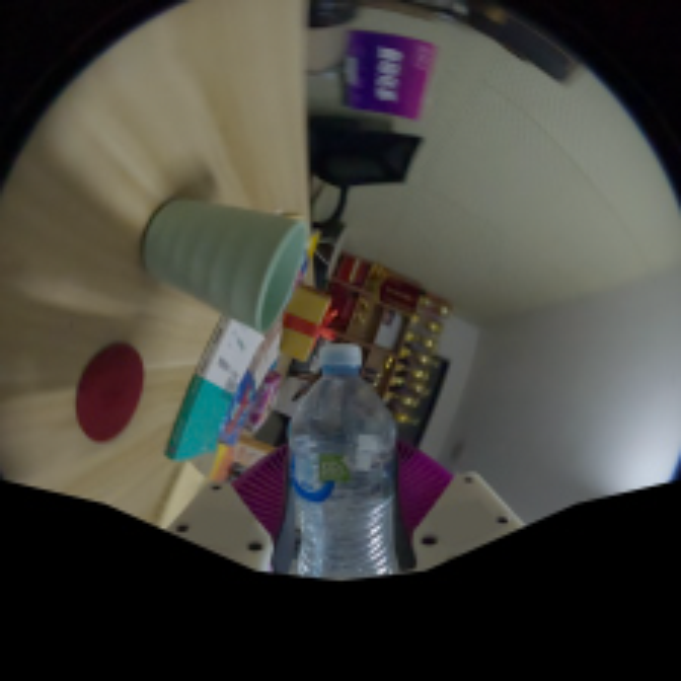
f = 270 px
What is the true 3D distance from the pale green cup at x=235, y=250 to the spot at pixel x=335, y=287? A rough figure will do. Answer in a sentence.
Between the pale green cup at x=235, y=250 and the spot at pixel x=335, y=287, the distance is 10 feet.

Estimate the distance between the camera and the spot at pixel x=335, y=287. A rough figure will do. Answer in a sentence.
The spot at pixel x=335, y=287 is at a depth of 11 feet.

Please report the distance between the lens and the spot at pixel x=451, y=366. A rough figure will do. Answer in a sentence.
In camera coordinates, the spot at pixel x=451, y=366 has a depth of 12 feet.

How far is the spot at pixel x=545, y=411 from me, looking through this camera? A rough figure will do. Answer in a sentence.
The distance between the lens and the spot at pixel x=545, y=411 is 6 feet.

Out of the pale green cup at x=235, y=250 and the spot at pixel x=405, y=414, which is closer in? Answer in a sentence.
In this photo, of the pale green cup at x=235, y=250 and the spot at pixel x=405, y=414, the one closer to the camera is the pale green cup at x=235, y=250.

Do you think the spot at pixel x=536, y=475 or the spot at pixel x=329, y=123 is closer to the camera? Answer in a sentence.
Comparing how far the spot at pixel x=536, y=475 and the spot at pixel x=329, y=123 are from the camera, the nearer is the spot at pixel x=329, y=123.

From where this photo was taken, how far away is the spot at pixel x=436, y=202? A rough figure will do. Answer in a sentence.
The z-distance from the camera to the spot at pixel x=436, y=202 is 6 feet.

